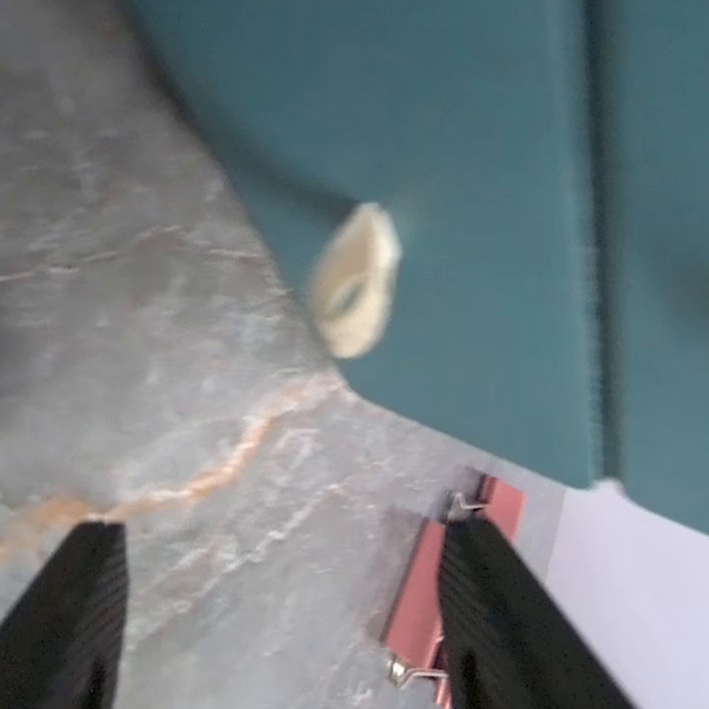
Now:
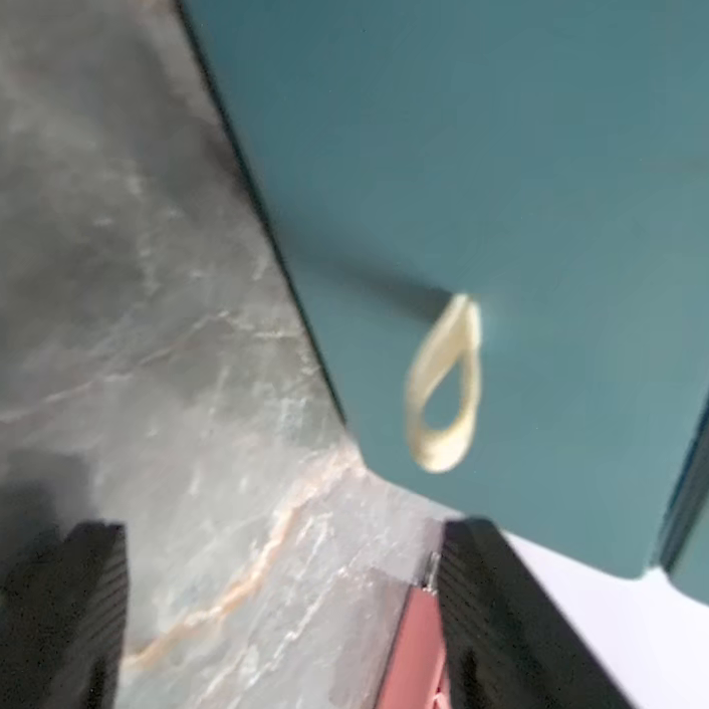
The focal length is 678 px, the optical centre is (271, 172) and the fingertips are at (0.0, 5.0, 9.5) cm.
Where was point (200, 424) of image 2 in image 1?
[153, 323]
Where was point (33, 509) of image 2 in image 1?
out of view
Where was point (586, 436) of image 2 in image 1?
[504, 341]
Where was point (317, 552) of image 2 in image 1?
[302, 463]
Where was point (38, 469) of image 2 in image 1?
out of view
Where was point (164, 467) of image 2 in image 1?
[117, 355]
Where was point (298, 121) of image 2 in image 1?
[202, 47]
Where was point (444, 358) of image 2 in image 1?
[355, 260]
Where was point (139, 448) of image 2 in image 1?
[88, 334]
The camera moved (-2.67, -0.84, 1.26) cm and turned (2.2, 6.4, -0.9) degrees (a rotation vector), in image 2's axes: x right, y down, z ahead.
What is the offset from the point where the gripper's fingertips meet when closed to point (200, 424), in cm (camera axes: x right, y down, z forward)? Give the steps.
Match in image 1: (153, 323)
Lens distortion: small
Corrected for the turn = (153, 323) rotated by (-2.2, -6.4, 0.9) degrees = (69, 352)
Shift in x = 69 - 200 = -131 px
Pixels from centre = 69 - 271 = -202 px
Depth = (focal length * move right - pixels from centre * move ahead) / shift = (678 * (-2.67) - (-202) * 1.26) / (-131) = (-1810.26 - (-254.52)) / (-131) = -1555.74 / (-131) = 11.9 cm
Right of the camera: about -1.3 cm
Down from the camera: about 4.1 cm
From the fingertips = (right, down, depth) - fingertips = (-1.3, 4.1, 11.9) - (0.0, 5.0, 9.5) = (-1.3, -0.9, 2.4) cm
Would closing now pinch that exact spot? no
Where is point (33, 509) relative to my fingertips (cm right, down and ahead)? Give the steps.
Match in image 1: out of view, so can't triangulate
Depth: about 8.8 cm
Right of the camera: about -3.1 cm
Down from the camera: about 4.1 cm
From the fingertips = (right, down, depth) - fingertips = (-3.1, 4.1, 8.8) - (0.0, 5.0, 9.5) = (-3.1, -0.9, -0.7) cm
Would closing now pinch that exact spot? maybe
